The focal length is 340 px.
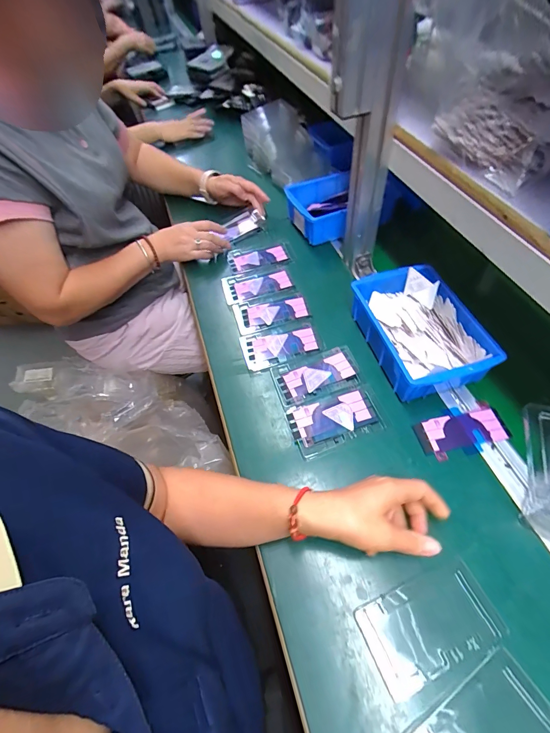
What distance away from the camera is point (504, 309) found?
31.63 inches

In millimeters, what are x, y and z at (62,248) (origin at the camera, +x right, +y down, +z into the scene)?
(-375, -208, 597)

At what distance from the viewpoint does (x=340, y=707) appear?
1.024 ft

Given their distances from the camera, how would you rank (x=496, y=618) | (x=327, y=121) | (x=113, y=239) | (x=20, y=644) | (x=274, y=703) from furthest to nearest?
(x=327, y=121)
(x=113, y=239)
(x=274, y=703)
(x=496, y=618)
(x=20, y=644)

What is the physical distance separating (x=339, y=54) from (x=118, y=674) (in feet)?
1.920

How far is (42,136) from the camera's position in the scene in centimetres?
52.0

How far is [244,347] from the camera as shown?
54.8 centimetres

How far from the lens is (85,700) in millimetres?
167

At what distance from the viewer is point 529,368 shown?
0.836m

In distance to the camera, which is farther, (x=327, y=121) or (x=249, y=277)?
(x=327, y=121)

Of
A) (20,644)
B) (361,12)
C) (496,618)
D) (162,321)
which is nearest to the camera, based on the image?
(20,644)

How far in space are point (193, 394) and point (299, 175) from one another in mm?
664

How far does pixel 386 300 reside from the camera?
0.514 metres

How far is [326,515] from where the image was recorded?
321 millimetres

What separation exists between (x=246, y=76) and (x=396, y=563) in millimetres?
1332

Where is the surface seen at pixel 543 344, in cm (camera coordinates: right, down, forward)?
(63.6, -5.2, 80.3)

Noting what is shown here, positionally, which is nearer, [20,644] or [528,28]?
[20,644]

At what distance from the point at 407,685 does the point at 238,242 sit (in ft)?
2.333

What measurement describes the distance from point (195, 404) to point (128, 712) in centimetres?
88.8

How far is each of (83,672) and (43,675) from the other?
0.059 feet

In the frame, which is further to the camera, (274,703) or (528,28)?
(274,703)

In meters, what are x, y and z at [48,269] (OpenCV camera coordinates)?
(-0.356, -0.153, 0.533)

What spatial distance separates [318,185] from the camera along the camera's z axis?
714 mm
